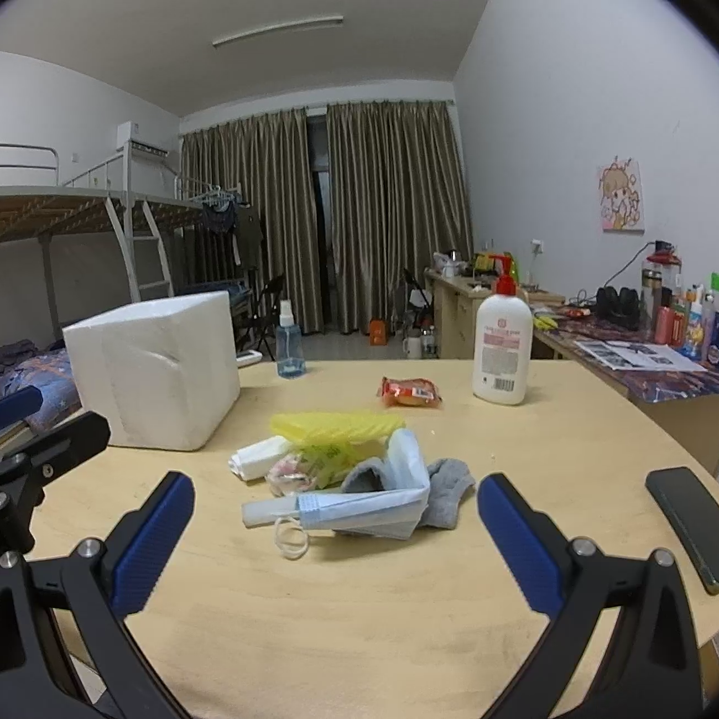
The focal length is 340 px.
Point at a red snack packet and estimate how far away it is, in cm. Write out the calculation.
Location: (413, 392)
Endpoints: (378, 391), (438, 393)
Apparent size = √((438 - 378)² + (393 - 391)²) = 60 px
True size ≈ 8.2 cm
Distance from the camera = focal length · true size / apparent size = 340 · 8.2 / 60 = 46.5 cm
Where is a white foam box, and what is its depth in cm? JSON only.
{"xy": [155, 365], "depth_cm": 32.0}
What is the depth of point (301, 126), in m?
3.051
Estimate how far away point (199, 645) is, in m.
0.145
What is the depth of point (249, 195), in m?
3.390
